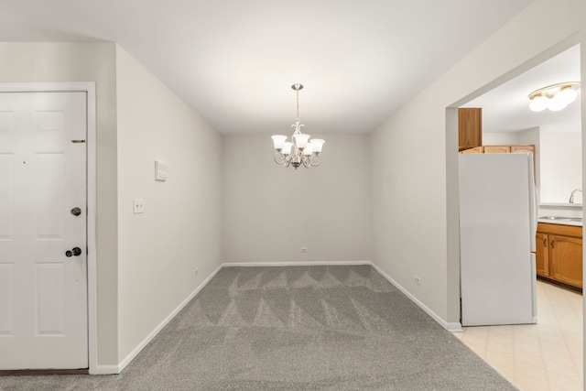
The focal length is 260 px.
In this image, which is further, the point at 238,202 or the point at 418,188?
the point at 238,202

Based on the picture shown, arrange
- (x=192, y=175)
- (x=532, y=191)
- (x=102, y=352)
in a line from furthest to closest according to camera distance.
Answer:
(x=192, y=175) > (x=532, y=191) > (x=102, y=352)

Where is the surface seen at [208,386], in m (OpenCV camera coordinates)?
(-0.64, 1.43, 1.95)

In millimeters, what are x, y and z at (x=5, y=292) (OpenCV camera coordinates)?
(-2339, 791, 2117)

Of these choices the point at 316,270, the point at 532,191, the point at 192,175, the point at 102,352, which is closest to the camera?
the point at 102,352

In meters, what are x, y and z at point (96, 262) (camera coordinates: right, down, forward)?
(-1.61, 0.55, 2.13)

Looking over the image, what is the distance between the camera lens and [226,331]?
8.96ft

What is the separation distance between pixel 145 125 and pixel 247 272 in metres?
3.25

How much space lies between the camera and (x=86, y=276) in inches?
83.7

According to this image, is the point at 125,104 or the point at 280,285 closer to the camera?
the point at 125,104

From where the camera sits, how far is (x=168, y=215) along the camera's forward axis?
9.90 ft

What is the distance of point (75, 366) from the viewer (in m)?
2.11

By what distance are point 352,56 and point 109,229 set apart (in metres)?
2.59

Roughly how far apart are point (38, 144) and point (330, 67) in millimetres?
2645

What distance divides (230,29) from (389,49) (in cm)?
136

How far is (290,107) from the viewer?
377cm

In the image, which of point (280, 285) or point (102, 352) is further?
point (280, 285)

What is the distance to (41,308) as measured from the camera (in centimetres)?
213

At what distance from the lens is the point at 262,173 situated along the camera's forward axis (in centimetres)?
540

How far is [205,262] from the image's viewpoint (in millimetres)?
4297

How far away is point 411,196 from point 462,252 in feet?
3.08

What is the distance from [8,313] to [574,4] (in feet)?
14.8

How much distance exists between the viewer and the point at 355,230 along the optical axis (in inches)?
215
